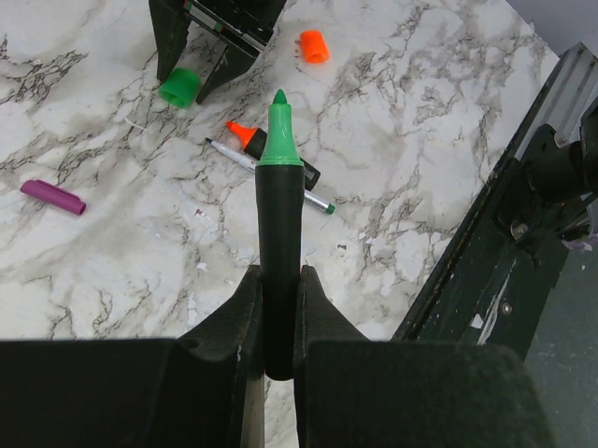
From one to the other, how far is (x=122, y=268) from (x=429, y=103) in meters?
0.39

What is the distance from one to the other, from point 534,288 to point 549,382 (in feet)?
0.34

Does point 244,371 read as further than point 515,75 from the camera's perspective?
No

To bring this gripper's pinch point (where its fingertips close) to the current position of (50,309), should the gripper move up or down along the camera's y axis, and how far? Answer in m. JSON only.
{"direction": "down", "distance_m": 0.039}

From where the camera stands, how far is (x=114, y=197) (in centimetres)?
29.3

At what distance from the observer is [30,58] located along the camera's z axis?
0.979ft

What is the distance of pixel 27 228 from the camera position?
0.875 feet

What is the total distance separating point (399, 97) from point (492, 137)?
0.15m

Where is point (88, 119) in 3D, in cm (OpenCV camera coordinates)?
(-17.8, -9.1, 30.2)

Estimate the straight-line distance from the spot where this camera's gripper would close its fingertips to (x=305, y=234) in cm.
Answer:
19.6

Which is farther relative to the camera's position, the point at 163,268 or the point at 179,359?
the point at 163,268

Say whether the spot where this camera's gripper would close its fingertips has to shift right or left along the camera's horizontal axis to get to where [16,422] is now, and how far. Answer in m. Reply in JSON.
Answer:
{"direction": "left", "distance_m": 0.017}

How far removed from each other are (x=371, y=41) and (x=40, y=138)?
365mm

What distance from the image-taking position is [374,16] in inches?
17.96

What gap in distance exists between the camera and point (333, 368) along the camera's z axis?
3.3cm

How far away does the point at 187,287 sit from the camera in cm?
29.6

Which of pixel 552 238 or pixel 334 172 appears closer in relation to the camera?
pixel 334 172

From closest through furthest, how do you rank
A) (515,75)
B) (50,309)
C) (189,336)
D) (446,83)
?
(189,336) → (50,309) → (446,83) → (515,75)

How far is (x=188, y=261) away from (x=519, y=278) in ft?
1.21

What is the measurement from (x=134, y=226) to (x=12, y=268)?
0.278 feet

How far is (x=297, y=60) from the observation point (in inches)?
15.55

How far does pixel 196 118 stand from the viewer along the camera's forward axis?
13.24 inches

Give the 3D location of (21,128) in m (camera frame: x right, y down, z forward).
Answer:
(-0.219, -0.078, 0.282)

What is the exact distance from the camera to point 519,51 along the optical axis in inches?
21.70

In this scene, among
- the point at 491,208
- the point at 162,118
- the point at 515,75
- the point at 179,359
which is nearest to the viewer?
the point at 179,359

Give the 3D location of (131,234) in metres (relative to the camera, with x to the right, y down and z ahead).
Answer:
(-0.136, 0.005, 0.291)

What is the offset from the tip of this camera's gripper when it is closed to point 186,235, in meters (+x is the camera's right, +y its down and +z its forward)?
(-0.090, -0.013, 0.157)
